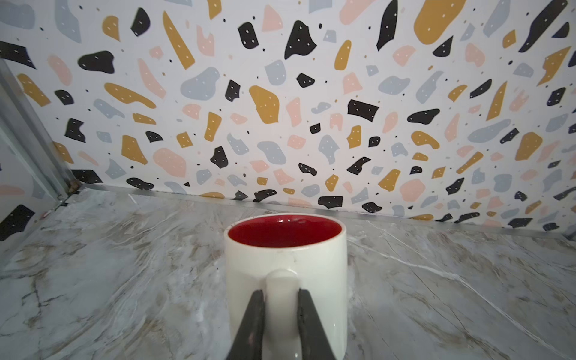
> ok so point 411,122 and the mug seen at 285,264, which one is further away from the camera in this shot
point 411,122
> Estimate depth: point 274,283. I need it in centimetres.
approx. 9cm
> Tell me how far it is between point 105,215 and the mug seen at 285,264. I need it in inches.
approx. 15in
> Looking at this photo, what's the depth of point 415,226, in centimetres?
approx. 44cm
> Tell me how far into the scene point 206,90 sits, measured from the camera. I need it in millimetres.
approx. 302mm
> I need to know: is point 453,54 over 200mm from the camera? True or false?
true
